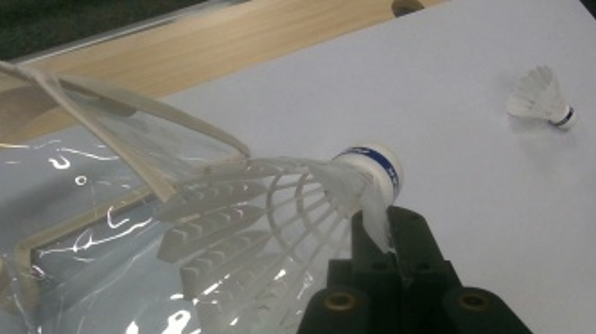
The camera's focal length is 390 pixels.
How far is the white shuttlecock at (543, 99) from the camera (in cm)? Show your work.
True span ~ 5.2 cm
Endpoints: (539, 116), (552, 71)
Apparent span = sqrt((552 - 539)**2 + (116 - 71)**2) = 47 px
Depth = focal length * true span / apparent span = 390 * 5.2 / 47 = 43.1 cm
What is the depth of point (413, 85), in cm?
46.0
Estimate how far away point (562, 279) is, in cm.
41.5
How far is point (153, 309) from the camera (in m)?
0.328
